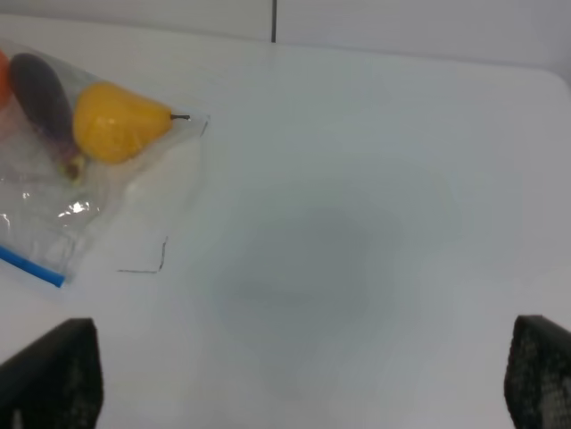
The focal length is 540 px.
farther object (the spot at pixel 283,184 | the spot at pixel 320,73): the spot at pixel 320,73
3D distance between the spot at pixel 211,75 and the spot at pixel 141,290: 29.2 centimetres
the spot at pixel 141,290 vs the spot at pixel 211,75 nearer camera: the spot at pixel 141,290
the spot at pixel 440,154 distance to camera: 53.5 centimetres
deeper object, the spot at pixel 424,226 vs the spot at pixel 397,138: the spot at pixel 397,138
